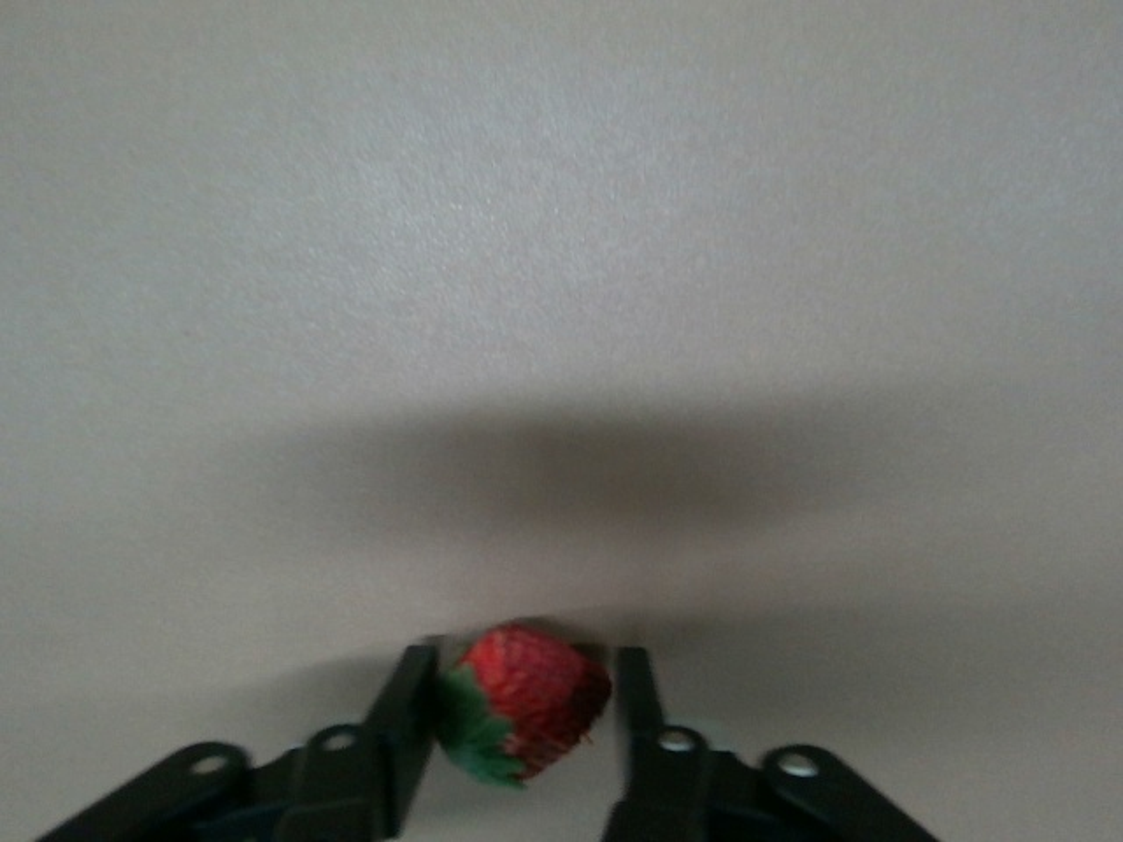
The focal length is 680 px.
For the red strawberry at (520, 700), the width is 33 millimeters.
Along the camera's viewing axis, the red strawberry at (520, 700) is 139 millimeters out.
